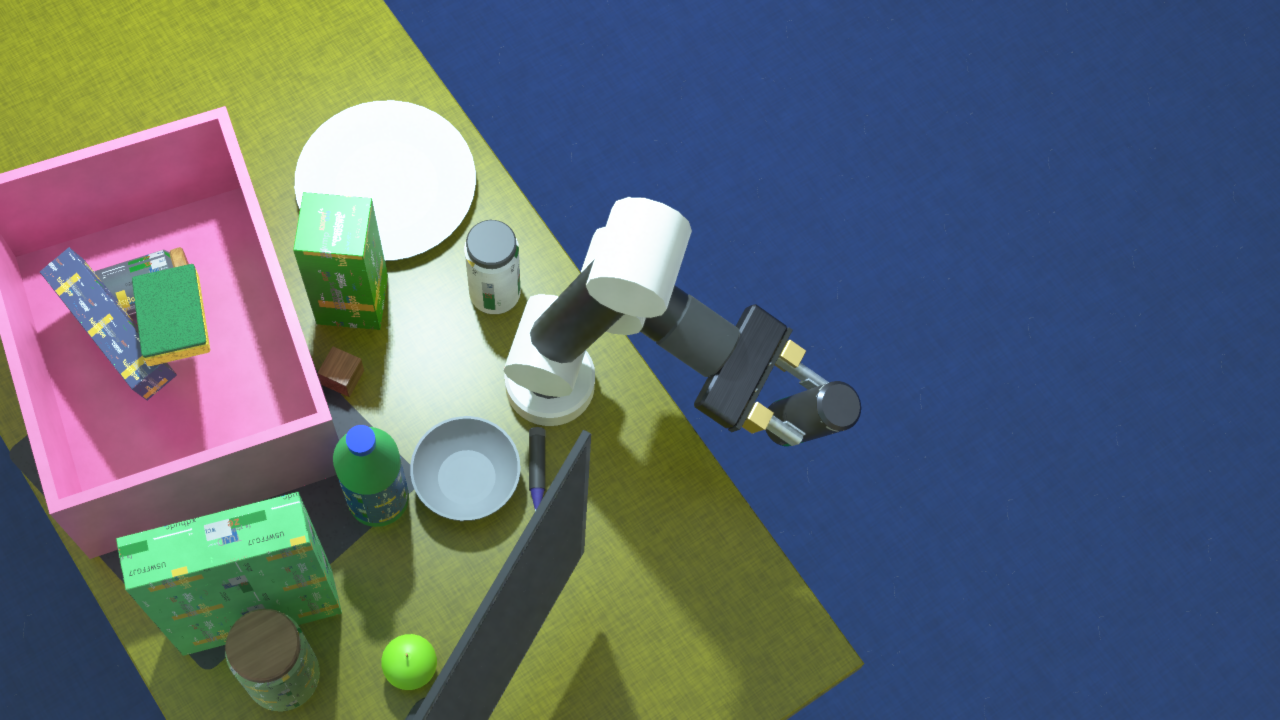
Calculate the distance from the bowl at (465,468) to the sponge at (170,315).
0.37 metres or so.
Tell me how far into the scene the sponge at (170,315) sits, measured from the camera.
Somewhere near 1.93 metres.
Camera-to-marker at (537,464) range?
That's 2.02 metres.
